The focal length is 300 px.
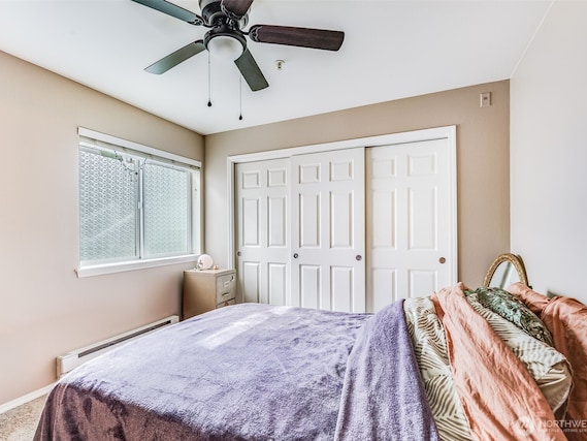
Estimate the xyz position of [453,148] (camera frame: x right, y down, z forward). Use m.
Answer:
(1.42, -0.65, 2.77)

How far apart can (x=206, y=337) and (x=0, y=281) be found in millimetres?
1580

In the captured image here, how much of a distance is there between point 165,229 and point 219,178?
95 cm

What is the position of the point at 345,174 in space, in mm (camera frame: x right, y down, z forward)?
(543, -494, 3241)

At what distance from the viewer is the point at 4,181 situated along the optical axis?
1.98 meters

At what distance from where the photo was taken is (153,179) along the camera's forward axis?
326 cm

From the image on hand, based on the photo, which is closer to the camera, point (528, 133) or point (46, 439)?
point (46, 439)

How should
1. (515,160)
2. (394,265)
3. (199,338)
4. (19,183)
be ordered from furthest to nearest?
1. (394,265)
2. (515,160)
3. (19,183)
4. (199,338)

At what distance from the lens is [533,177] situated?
2041mm

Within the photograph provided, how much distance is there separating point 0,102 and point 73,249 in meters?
1.15

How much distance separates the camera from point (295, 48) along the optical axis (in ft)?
6.71

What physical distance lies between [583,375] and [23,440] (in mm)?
2696

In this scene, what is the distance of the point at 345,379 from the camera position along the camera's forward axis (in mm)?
1074

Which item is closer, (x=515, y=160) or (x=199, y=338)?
(x=199, y=338)

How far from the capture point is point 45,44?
1.93m

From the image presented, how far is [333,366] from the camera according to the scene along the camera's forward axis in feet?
4.16

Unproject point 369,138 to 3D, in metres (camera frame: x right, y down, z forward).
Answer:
(0.77, -0.82, 3.09)

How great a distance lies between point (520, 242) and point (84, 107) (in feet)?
12.1

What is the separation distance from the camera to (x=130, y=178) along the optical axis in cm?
299

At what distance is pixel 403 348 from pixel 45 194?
104 inches

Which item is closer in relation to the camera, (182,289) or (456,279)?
(456,279)

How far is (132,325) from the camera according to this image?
2.91m

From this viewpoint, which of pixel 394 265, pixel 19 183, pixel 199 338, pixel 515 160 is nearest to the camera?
pixel 199 338
